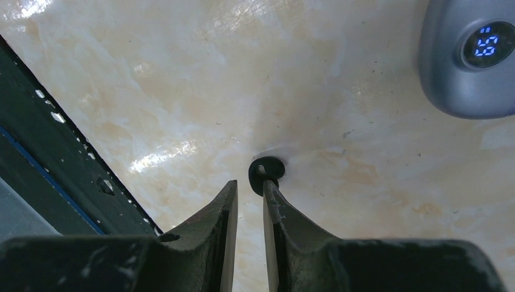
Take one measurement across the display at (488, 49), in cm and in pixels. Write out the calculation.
Real span ≈ 1.4 cm
Endpoints: (488, 24), (488, 66)
Apparent span = 66 - 24 = 42 px
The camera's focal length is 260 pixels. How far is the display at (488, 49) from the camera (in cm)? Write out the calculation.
Distance from the camera = focal length · real span / apparent span = 260 · 1.4 / 42 = 8.7 cm
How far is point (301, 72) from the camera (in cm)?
13.3
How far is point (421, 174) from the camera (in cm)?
14.8
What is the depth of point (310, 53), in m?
0.128
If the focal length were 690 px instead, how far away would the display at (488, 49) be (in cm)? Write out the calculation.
Distance from the camera = focal length · real span / apparent span = 690 · 1.4 / 42 = 23.0 cm
